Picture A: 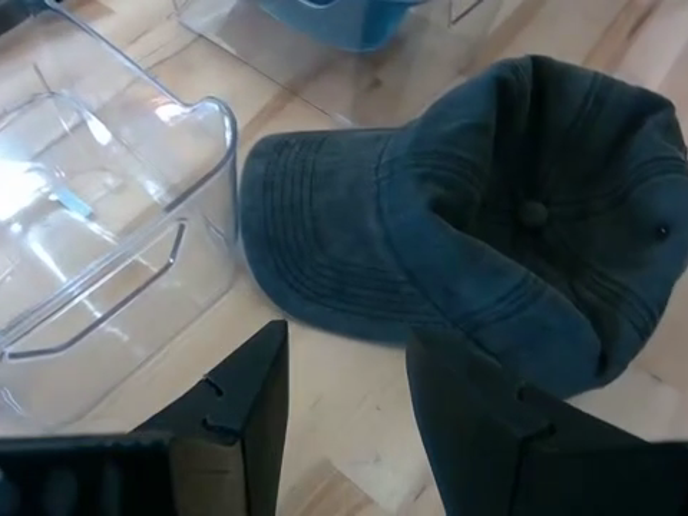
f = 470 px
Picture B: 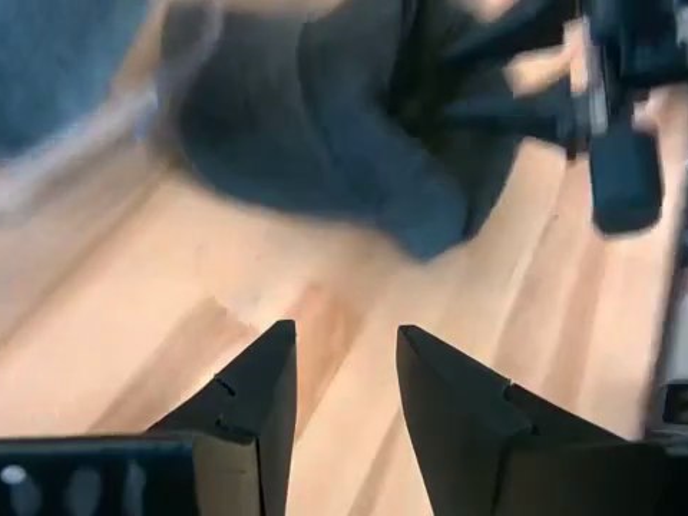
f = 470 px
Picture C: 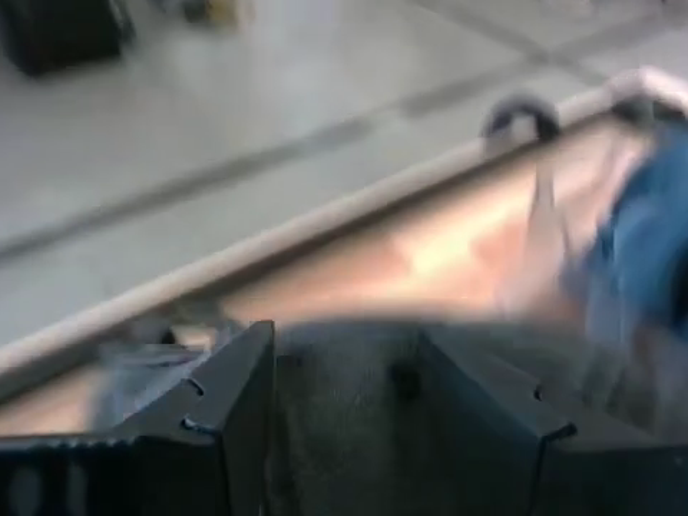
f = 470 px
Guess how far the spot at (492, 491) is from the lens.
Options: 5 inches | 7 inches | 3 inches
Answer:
3 inches
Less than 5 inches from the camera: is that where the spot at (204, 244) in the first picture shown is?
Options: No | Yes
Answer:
No
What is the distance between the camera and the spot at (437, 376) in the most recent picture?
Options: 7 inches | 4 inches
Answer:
4 inches
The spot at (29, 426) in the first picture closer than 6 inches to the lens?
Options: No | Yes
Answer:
No
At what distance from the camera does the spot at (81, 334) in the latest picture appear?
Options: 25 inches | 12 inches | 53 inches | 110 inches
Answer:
12 inches
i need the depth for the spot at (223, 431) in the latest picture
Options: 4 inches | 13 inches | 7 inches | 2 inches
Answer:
2 inches
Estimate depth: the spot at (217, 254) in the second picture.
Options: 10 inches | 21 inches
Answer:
10 inches
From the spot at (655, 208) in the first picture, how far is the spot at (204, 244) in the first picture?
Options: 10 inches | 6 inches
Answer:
10 inches
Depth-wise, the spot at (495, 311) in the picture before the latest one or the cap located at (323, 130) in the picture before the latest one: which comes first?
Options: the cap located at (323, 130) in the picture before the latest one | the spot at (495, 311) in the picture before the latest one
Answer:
the cap located at (323, 130) in the picture before the latest one
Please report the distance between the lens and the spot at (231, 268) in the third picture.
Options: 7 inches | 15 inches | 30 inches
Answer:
15 inches
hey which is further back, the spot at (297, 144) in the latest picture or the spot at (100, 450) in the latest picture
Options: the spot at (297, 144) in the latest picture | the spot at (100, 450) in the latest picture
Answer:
the spot at (297, 144) in the latest picture
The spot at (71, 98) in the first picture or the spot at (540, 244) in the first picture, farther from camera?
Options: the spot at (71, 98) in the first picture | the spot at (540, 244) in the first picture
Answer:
the spot at (71, 98) in the first picture
